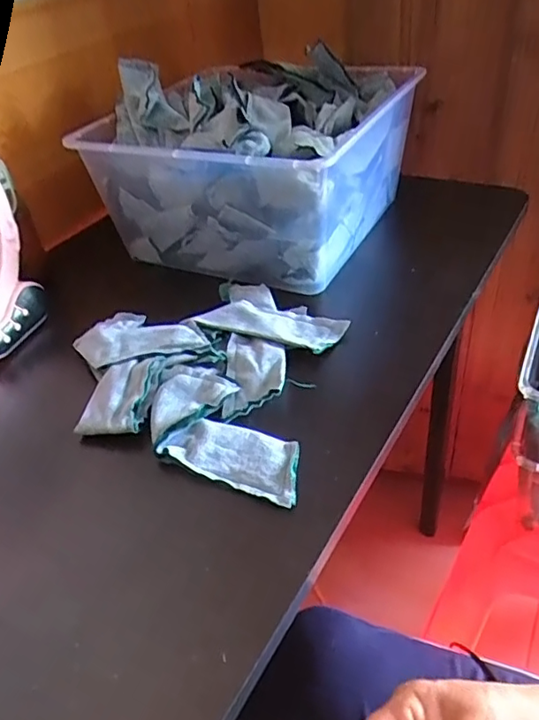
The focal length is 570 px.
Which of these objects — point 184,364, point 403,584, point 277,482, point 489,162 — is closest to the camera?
point 277,482

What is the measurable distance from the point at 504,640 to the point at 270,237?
3.040 ft

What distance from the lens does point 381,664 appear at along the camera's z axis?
44.9 cm

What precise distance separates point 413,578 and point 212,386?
860mm

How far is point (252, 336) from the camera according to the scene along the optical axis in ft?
1.633

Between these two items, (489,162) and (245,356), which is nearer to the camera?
(245,356)

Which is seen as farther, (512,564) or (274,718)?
(512,564)

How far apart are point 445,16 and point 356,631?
2.155ft

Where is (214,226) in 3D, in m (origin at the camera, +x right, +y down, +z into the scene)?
(-0.054, -0.131, 0.559)

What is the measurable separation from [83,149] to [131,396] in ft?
0.880

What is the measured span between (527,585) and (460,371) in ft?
1.427

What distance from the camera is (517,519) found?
0.663 metres

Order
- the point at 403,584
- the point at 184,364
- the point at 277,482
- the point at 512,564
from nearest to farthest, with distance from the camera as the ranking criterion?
the point at 277,482 → the point at 184,364 → the point at 512,564 → the point at 403,584

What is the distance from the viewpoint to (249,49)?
3.362 ft

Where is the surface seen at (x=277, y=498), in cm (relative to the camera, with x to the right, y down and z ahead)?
(0.5, 9.2, 37.6)

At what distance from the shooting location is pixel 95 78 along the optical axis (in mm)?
695

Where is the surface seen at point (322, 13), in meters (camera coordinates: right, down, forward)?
(0.074, -0.482, 0.791)

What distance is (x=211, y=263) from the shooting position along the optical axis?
607 mm

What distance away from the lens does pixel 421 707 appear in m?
0.274

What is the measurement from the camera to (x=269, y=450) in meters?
0.406

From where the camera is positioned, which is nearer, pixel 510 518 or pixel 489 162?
pixel 510 518

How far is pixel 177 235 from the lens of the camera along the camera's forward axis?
0.594 metres

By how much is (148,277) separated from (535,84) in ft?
1.757
